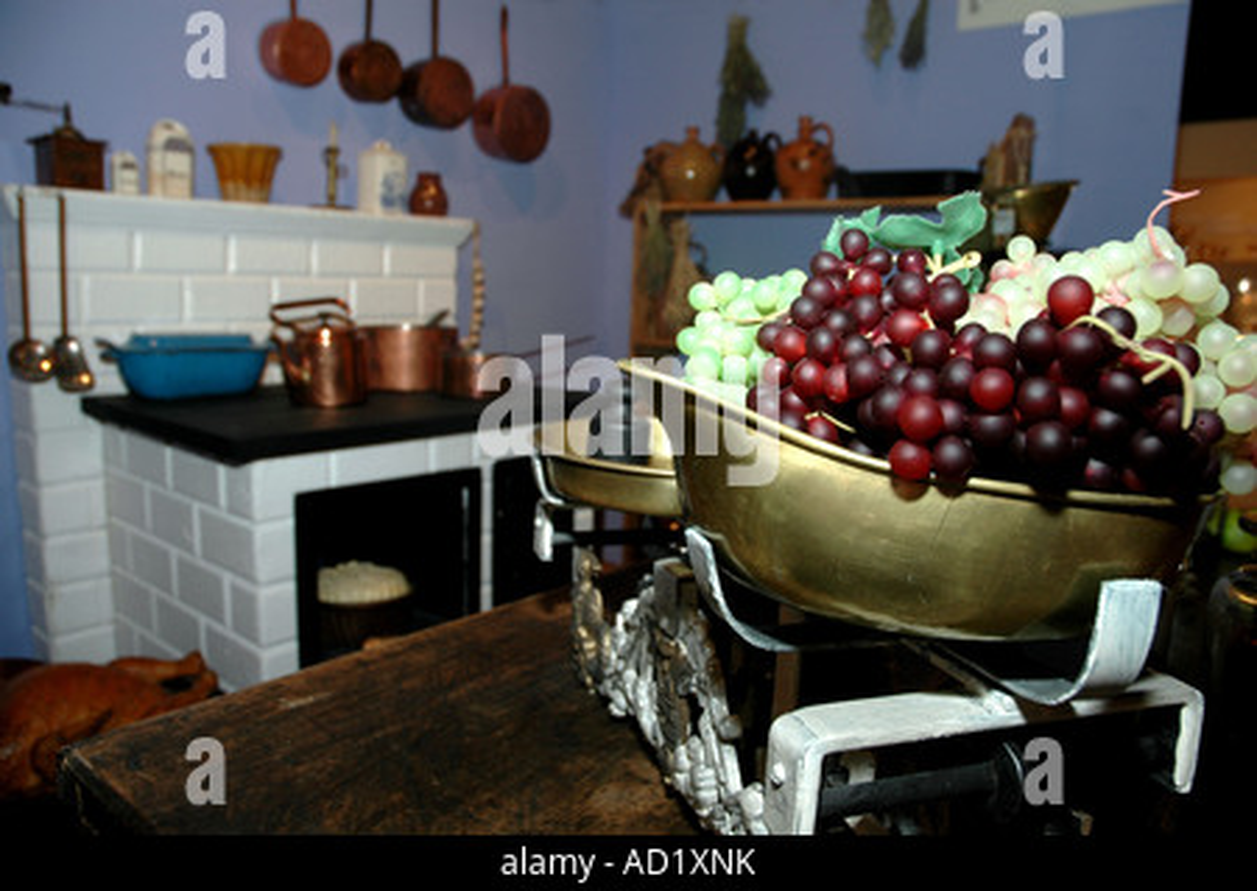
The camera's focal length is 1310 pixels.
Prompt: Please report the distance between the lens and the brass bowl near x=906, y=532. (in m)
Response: 0.758 m

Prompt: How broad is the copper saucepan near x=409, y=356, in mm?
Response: 217 mm

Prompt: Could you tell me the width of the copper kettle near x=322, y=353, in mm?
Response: 221 mm

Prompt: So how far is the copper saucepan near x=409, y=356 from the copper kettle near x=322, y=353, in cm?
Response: 40.2 cm

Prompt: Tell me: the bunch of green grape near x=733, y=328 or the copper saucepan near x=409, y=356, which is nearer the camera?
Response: the bunch of green grape

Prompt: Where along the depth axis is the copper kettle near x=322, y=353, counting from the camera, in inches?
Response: 101.9 in

